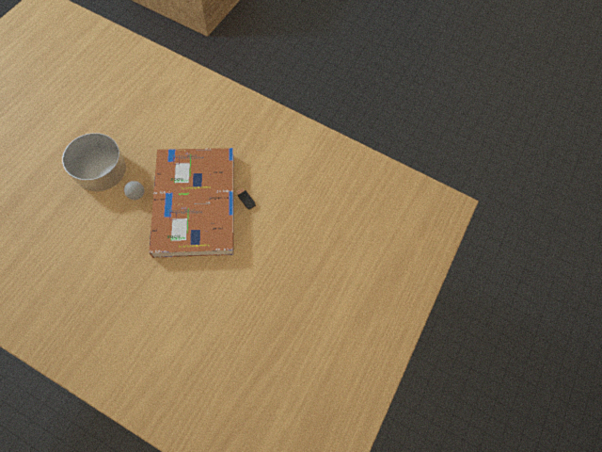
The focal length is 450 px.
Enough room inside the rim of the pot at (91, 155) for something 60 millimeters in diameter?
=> Yes
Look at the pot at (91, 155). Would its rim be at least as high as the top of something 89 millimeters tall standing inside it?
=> No
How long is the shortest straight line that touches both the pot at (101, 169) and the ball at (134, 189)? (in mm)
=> 29
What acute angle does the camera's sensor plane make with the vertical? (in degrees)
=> 66
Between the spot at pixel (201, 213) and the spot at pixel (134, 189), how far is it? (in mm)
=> 140
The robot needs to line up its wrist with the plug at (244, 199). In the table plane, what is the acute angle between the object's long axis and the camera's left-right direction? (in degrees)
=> 53
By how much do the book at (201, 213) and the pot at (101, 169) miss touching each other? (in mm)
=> 66
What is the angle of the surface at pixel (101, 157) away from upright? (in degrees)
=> 90
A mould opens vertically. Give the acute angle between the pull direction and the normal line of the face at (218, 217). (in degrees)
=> 0
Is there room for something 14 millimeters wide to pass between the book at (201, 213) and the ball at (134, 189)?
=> Yes
